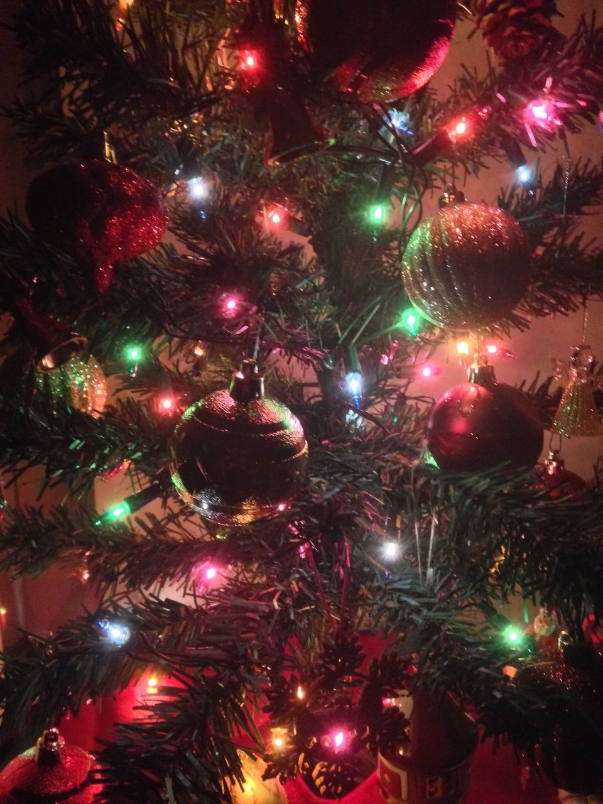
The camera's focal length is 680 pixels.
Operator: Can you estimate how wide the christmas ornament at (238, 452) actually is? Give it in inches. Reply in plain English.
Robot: The christmas ornament at (238, 452) measures 2.3 in across.
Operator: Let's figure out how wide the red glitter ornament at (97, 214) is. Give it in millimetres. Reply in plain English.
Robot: A gripper closing on the red glitter ornament at (97, 214) needs an opening of about 59 mm.
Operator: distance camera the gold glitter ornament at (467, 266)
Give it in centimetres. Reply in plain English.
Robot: The gold glitter ornament at (467, 266) has a depth from the camera of 31.8 cm.
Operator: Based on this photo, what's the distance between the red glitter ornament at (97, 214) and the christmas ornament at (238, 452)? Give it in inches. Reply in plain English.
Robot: The vector from the red glitter ornament at (97, 214) to the christmas ornament at (238, 452) has a length of 4.5 in.
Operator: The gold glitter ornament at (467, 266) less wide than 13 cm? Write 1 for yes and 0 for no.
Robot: 1
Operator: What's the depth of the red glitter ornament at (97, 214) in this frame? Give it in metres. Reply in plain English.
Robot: The red glitter ornament at (97, 214) has a depth from the camera of 0.282 m.
